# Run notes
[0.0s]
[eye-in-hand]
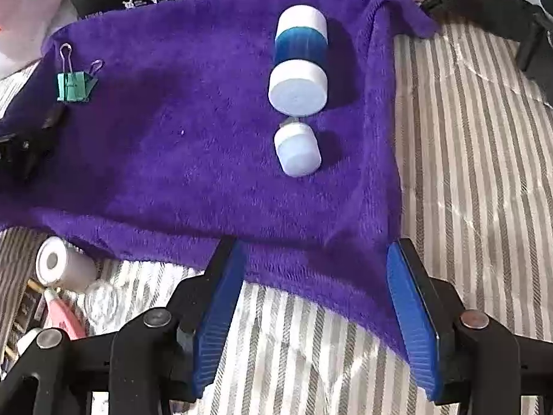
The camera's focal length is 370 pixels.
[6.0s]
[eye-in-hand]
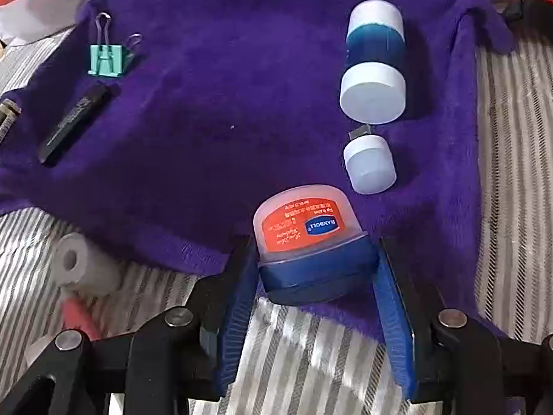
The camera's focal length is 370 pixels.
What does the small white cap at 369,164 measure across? About 2.3 centimeters.
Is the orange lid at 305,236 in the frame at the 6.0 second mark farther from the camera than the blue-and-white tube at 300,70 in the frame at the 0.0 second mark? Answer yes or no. No.
